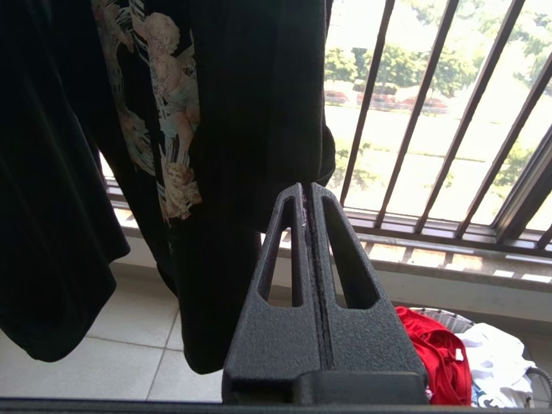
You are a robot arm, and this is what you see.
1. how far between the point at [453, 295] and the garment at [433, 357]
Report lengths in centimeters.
50.6
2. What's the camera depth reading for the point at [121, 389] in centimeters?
107.3
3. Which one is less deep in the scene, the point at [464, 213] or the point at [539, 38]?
point at [539, 38]
